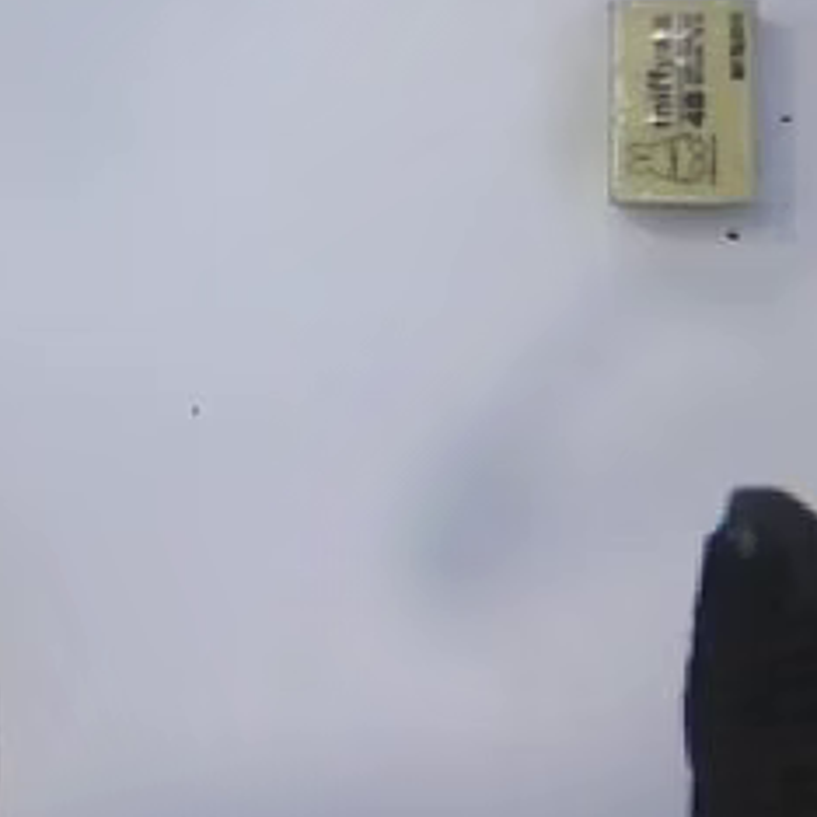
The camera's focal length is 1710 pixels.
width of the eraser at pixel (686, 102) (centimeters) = 2.1
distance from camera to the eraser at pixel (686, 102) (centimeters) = 26.2
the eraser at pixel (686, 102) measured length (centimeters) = 3.2
